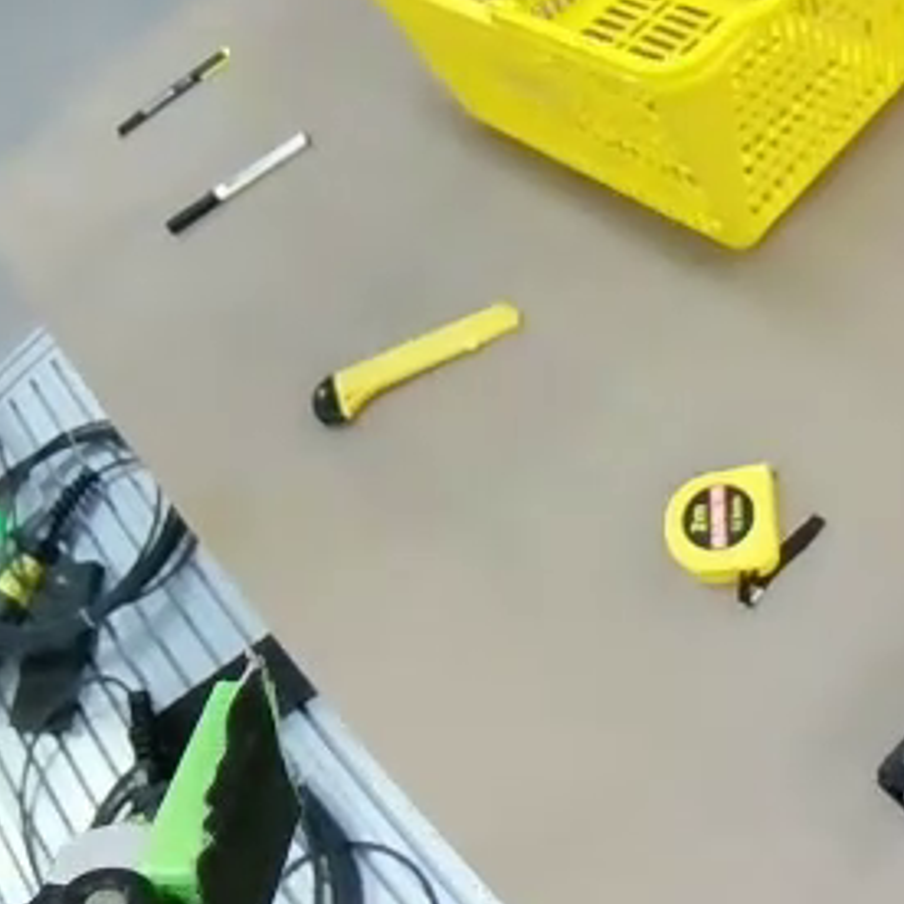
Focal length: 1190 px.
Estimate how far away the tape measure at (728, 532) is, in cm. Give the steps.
True size ≈ 6.3 cm
Edge pixels: (690, 572), (775, 486)
Size in the image = √((775 − 690)² + (572 − 486)²) = 121 px
Distance = focal length × true size ÷ size in the image = 1190 × 6.3 ÷ 121 = 62.0 cm
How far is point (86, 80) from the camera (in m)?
2.951
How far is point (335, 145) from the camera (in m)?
0.929
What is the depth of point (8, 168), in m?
1.084
